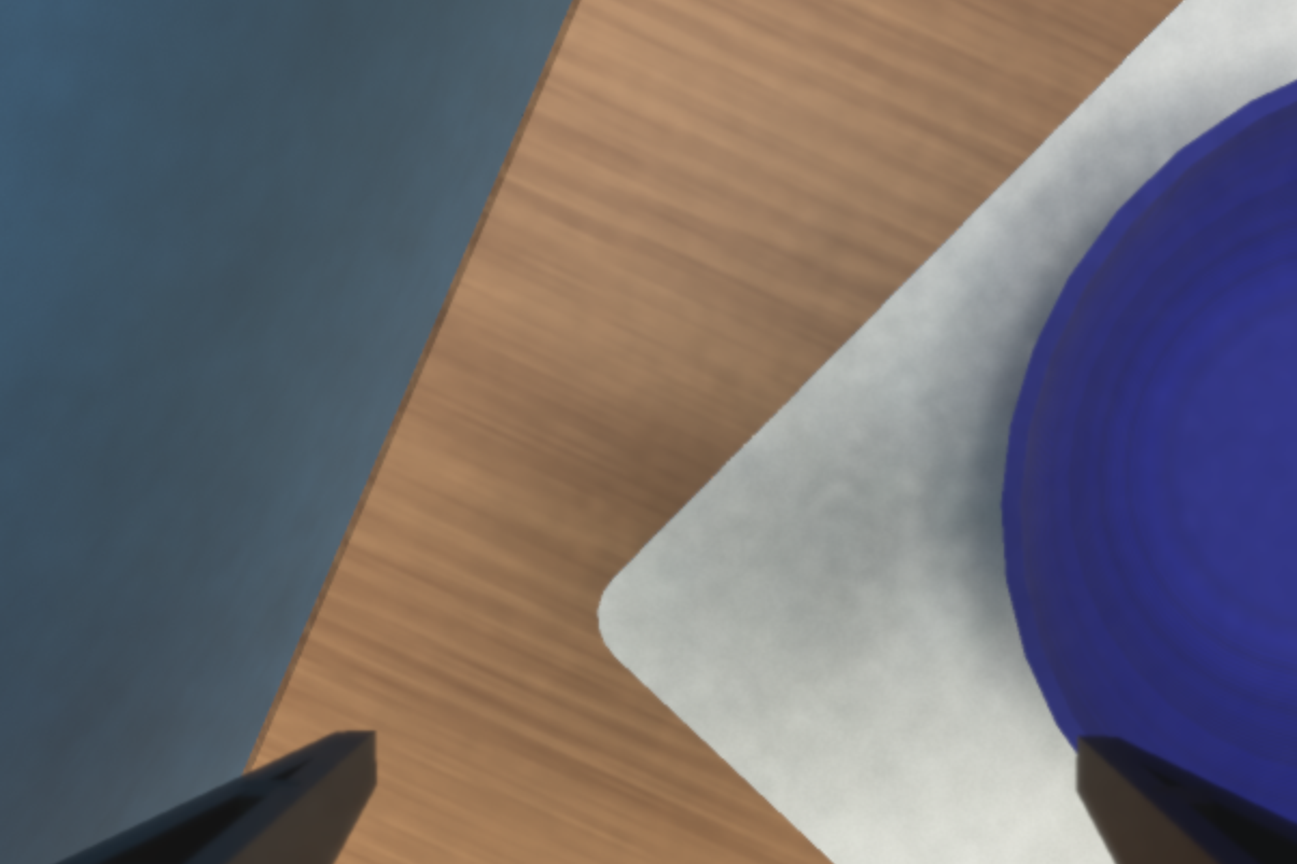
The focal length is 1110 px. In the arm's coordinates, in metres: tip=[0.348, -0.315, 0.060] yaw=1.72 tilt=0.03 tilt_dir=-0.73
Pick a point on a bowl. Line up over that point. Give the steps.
Bowl: at (1287, 464)
Spot straight below the gripper: (738, 532)
Error right in the picture ≈ 0.105 m
Error up in the picture ≈ 0.015 m
Picture right, in the arm's axes = (cos(yaw), sin(yaw)) = (cos(1.72), sin(1.72)) = (-0.149, 0.989)
Picture up, in the arm's axes = (-sin(yaw), cos(yaw)) = (-0.989, -0.149)
Move = error right * picture right + error up * picture up = 0.105 * (-0.149, 0.989) + 0.015 * (-0.989, -0.149) = (-0.030, 0.102) m
Target = tip + move = (0.348, -0.315) + (-0.030, 0.102) = (0.318, -0.213) m
Distance to move = sqrt((-0.030)^2 + 0.102^2) = 0.106 m
Lined up before moving (within 0.02 m)? 0.106 >= 0.02, so no
